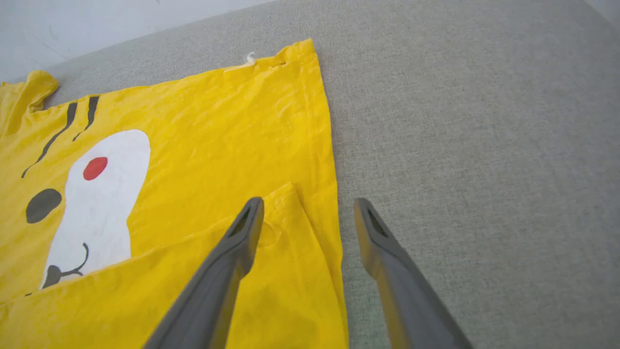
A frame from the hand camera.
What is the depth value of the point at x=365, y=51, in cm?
It's 21.4 centimetres away.

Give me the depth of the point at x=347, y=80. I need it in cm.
Its depth is about 19.9 centimetres.

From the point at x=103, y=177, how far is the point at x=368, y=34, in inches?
It comes to 10.3 inches.

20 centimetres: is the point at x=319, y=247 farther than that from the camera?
No.

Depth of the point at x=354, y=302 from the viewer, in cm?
It's about 13.2 centimetres away.

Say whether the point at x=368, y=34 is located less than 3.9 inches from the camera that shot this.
No.

